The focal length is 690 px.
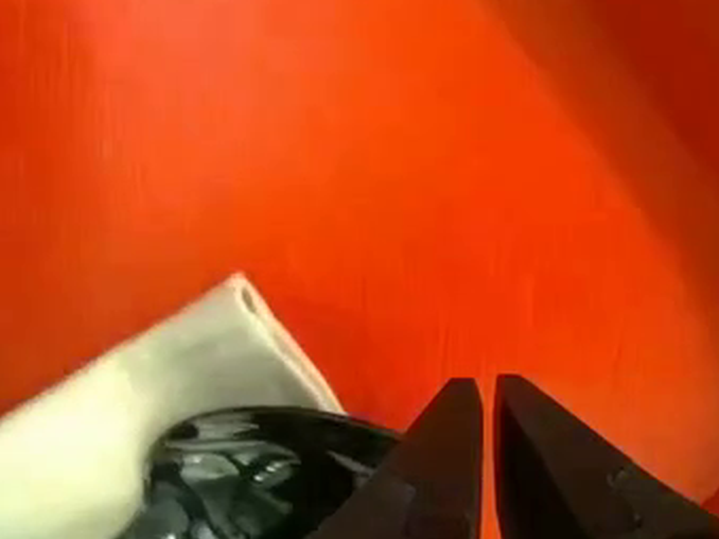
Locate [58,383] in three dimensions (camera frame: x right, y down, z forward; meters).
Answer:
(-0.059, 0.022, 0.140)

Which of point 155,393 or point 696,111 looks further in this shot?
point 155,393

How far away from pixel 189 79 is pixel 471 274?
6.2 centimetres

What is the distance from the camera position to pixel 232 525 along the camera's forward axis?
0.13 m

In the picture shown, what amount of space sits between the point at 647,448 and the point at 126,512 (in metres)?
0.10

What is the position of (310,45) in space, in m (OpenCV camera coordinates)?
(-0.008, -0.039, 0.122)

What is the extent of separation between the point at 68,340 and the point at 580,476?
10.6 cm

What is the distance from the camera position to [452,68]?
0.12 m

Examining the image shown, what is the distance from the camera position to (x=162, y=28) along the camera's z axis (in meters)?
0.13

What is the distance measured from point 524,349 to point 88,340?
0.277ft

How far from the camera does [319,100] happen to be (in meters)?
0.12

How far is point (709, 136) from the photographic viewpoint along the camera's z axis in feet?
0.37

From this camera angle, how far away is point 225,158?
128 mm

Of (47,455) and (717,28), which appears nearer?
(717,28)

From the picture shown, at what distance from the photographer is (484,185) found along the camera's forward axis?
0.402 ft

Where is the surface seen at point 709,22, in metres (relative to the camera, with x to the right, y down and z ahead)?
(0.053, -0.037, 0.100)

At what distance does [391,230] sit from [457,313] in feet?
0.07

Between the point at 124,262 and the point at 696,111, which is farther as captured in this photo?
the point at 124,262

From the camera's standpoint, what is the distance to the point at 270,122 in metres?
0.13

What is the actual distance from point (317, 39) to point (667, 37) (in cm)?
5.9

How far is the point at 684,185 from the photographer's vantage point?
117 mm
